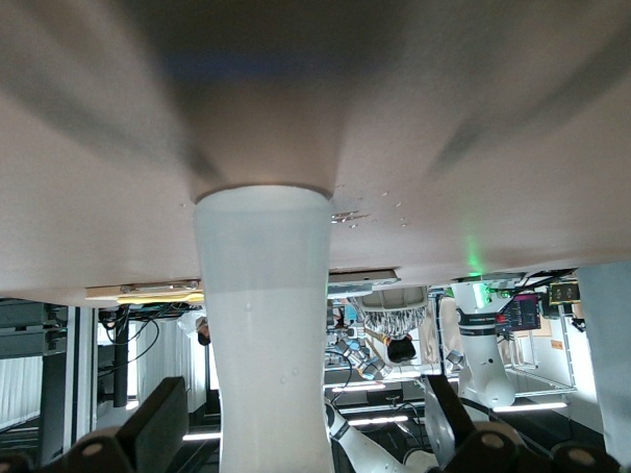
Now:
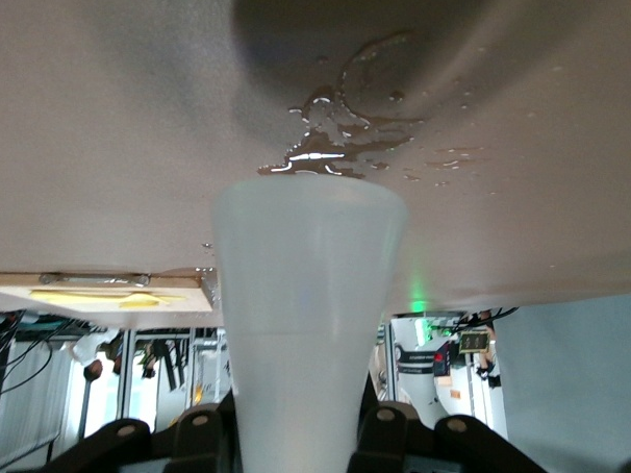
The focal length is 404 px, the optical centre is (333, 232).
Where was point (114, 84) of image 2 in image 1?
[80, 226]
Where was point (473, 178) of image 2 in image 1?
[373, 221]
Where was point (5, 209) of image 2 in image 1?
[70, 265]
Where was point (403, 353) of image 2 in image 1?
[463, 316]
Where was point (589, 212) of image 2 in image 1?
[518, 220]
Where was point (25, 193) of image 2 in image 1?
[74, 259]
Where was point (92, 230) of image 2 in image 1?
[133, 266]
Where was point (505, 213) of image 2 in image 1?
[438, 229]
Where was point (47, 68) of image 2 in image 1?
[41, 226]
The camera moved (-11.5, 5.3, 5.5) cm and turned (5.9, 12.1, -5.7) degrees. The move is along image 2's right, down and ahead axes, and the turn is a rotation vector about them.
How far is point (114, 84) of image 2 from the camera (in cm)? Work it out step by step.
Match in image 1: (80, 226)
Lens distortion: small
Without the rotation = (80, 226) rotated by (-5.9, -12.1, 5.7) degrees = (-59, 236)
Parallax in x = -59 − 114 = -173 px
Pixels from centre = -59 − 333 = -392 px
Depth = (focal length × move right − pixels from centre × move ahead) / parallax = (404 × (-11.5) − (-392) × 5.5) / (-173) = (-4646 − (-2156)) / (-173) = -2490 / (-173) = 14.4 cm
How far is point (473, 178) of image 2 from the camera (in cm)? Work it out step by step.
Match in image 1: (373, 221)
Lens distortion: small
Without the rotation = (373, 221) rotated by (-5.9, -12.1, 5.7) degrees = (286, 263)
Parallax in x = 286 − 473 = -187 px
Pixels from centre = 286 − 333 = -47 px
Depth = (focal length × move right − pixels from centre × move ahead) / parallax = (404 × (-11.5) − (-47) × 5.5) / (-187) = (-4646 − (-258.5)) / (-187) = -4387.5 / (-187) = 23.5 cm
